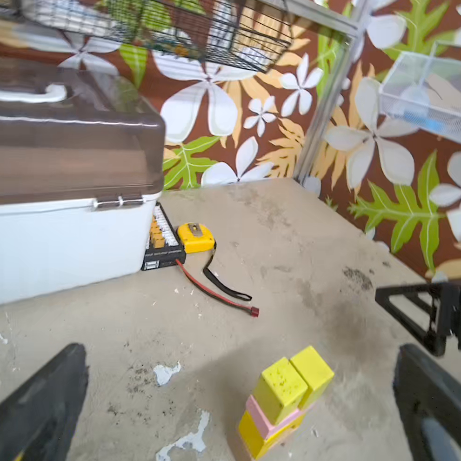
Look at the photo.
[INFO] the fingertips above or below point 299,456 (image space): Above
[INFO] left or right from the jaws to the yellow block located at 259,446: Right
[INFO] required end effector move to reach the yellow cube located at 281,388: Right 3.5 cm, down 15.9 cm and forward 9.4 cm
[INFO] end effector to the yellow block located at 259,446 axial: 8.2 cm
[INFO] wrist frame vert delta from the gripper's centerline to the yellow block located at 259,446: Down 21.4 cm
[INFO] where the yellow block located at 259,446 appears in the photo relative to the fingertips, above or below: Below
